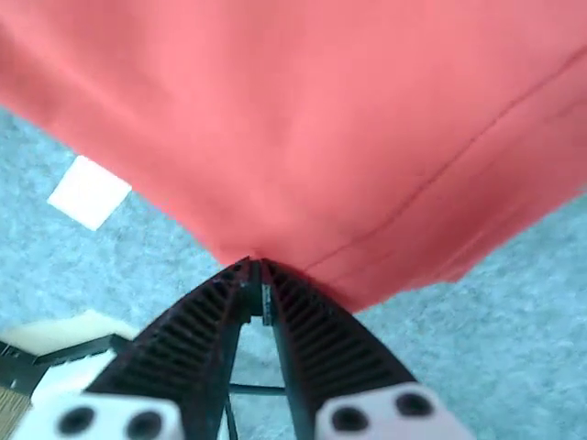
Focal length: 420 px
farther object (the red shirt @ (302, 127) | the spot at pixel (412, 314)): the spot at pixel (412, 314)
deeper object, the spot at pixel (84, 327) vs the spot at pixel (570, 107): the spot at pixel (84, 327)
the spot at pixel (545, 107) depth: 10.7 cm
camera-to-spot at pixel (105, 160) distance: 13.7 cm
the spot at pixel (523, 197) camera depth: 12.1 cm
estimated depth of the spot at pixel (204, 206): 14.2 cm
Distance (the red shirt @ (302, 127), the spot at pixel (570, 107)): 6.9 cm
